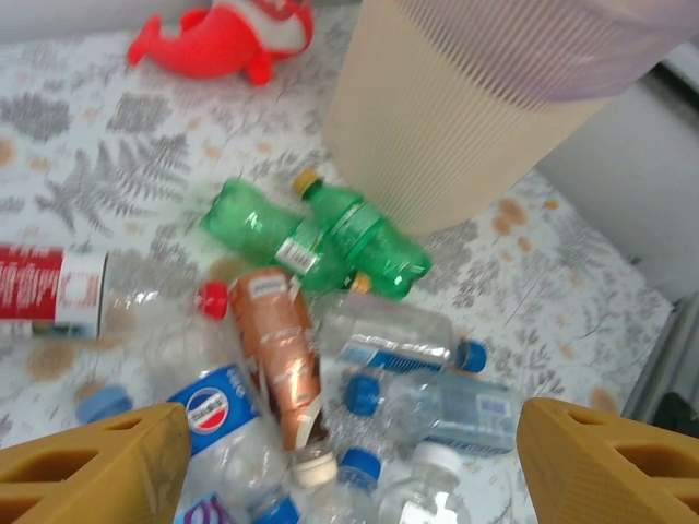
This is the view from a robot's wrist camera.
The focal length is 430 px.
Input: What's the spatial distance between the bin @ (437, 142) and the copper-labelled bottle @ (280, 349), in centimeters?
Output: 22.7 cm.
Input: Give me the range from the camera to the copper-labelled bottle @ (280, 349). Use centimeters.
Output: 31.8 cm.
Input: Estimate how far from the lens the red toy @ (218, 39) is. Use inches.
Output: 18.8 in.
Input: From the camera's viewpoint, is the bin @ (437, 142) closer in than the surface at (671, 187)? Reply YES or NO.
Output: YES.
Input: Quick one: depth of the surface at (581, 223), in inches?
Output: 25.3 in.
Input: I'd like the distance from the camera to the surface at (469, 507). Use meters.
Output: 0.362 m.
